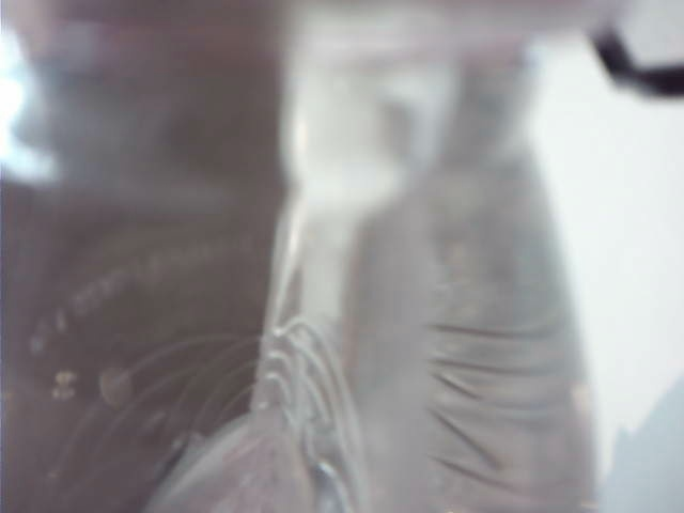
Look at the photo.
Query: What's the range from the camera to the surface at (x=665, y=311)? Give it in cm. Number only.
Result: 15.1
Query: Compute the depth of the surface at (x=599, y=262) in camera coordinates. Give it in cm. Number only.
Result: 17.7
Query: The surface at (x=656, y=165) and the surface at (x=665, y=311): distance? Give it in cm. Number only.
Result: 4.6
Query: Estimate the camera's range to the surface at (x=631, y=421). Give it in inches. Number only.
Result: 6.5
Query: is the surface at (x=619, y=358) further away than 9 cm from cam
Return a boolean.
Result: true
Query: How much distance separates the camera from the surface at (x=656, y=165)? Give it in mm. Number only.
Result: 152
